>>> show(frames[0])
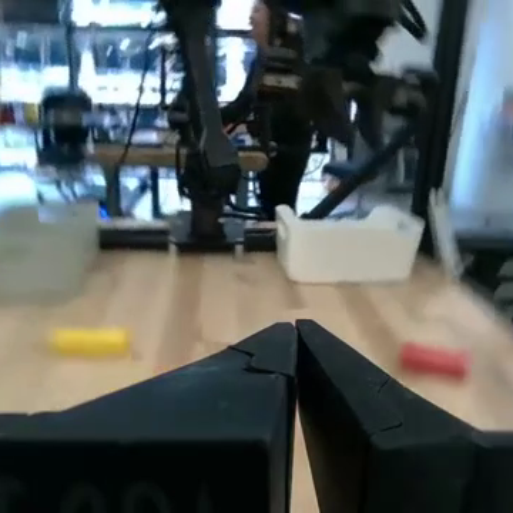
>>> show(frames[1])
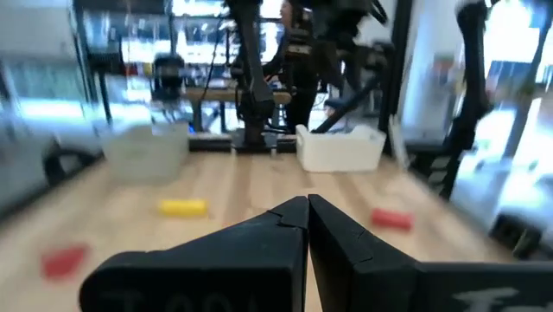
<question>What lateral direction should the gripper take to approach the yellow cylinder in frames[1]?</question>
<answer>left</answer>
